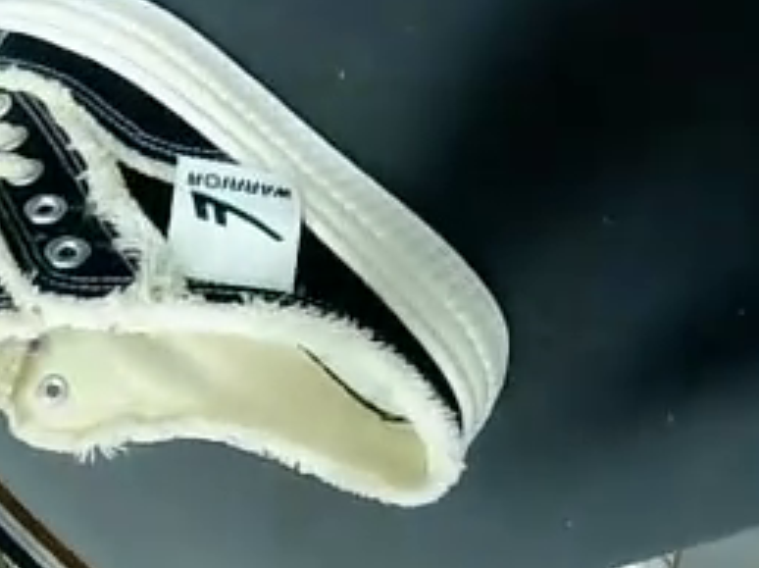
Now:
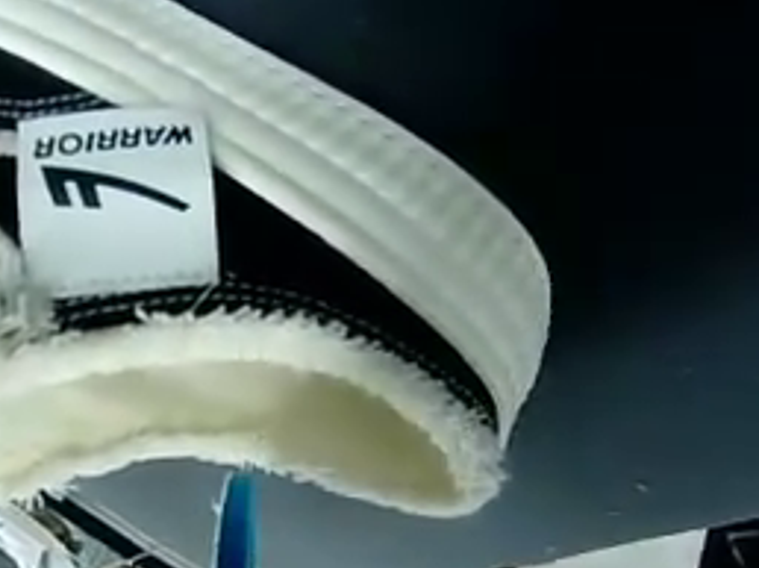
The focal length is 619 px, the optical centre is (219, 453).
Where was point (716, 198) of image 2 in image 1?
[625, 280]
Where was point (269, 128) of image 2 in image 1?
[336, 202]
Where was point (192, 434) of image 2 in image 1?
[229, 420]
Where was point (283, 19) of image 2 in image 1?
[360, 132]
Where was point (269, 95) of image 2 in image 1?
[339, 182]
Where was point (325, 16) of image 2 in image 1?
[387, 135]
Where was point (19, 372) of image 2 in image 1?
[158, 314]
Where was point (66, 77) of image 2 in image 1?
[207, 137]
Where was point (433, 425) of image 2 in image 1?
[418, 415]
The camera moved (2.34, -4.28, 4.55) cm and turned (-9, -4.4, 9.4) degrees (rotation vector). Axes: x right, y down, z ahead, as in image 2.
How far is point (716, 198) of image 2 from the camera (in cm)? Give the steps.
Same point in image 1: (625, 280)
Lens distortion: too large to triangulate
Depth: about 7.9 cm
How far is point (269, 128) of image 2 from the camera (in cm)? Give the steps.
Same point in image 1: (336, 202)
Lens distortion: too large to triangulate
Depth: about 11.2 cm
